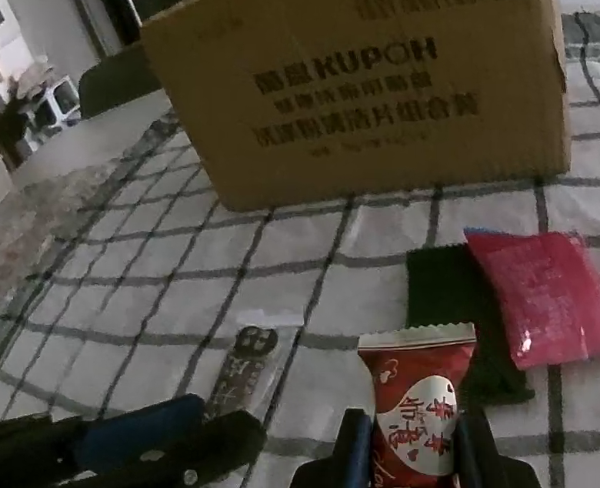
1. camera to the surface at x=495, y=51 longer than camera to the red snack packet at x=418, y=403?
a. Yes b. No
a. Yes
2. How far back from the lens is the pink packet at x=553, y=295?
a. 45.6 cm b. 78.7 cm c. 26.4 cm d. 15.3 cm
d. 15.3 cm
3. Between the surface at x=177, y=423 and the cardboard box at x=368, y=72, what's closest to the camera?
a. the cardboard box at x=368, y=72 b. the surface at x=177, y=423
b. the surface at x=177, y=423
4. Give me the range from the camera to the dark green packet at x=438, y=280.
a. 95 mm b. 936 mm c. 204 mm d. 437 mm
c. 204 mm
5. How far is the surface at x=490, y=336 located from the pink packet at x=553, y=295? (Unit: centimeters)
2.9 cm
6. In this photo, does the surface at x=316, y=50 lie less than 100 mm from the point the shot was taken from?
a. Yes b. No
b. No
